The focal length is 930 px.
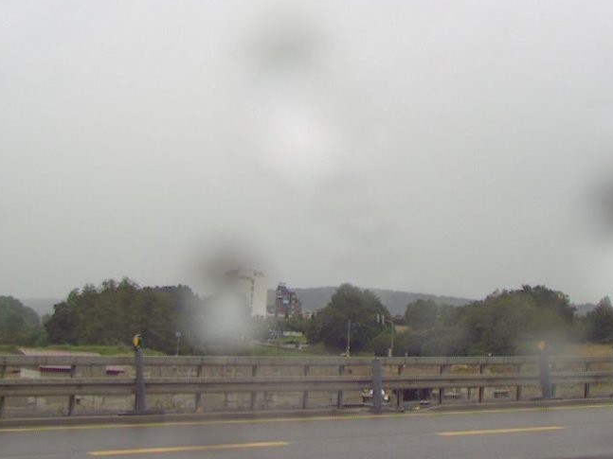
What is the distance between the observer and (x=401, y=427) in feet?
47.3

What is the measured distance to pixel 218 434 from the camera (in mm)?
13393

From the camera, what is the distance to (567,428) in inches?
588

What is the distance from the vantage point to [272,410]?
58.3ft

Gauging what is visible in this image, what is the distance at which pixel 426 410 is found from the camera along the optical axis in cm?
1798

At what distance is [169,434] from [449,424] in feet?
16.3

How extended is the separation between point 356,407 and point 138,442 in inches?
300

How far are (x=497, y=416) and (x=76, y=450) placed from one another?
8.82 meters

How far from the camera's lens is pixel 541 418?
16539 millimetres

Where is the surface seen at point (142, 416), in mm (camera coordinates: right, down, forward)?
(-2963, 3235, 16460)

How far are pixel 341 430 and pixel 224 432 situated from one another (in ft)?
5.81

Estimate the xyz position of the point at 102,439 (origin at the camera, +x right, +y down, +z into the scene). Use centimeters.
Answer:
(-279, 275, 1245)

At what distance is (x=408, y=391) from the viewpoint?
23278mm

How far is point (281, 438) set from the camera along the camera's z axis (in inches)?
509

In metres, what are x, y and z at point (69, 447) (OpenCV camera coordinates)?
(-2.96, 2.60, 11.38)

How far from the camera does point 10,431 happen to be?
13388mm
